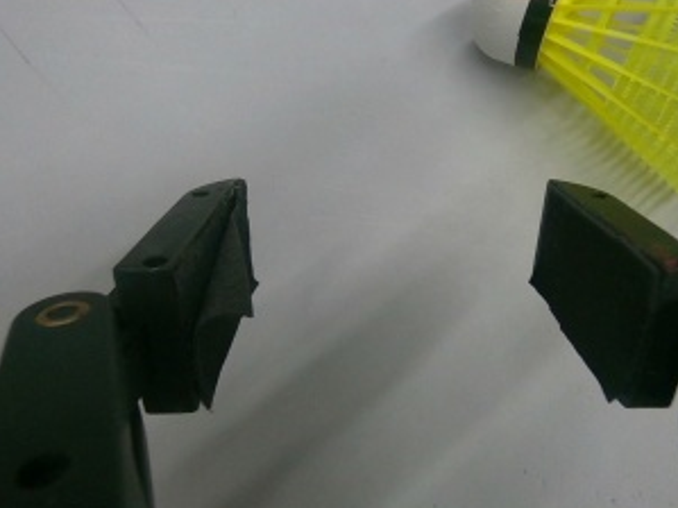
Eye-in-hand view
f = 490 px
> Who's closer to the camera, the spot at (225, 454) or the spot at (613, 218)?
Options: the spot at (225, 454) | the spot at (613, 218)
the spot at (613, 218)
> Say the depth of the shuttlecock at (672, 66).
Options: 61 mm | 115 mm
115 mm
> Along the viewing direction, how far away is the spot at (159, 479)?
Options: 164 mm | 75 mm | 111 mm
111 mm
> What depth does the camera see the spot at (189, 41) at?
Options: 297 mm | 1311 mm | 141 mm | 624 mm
141 mm
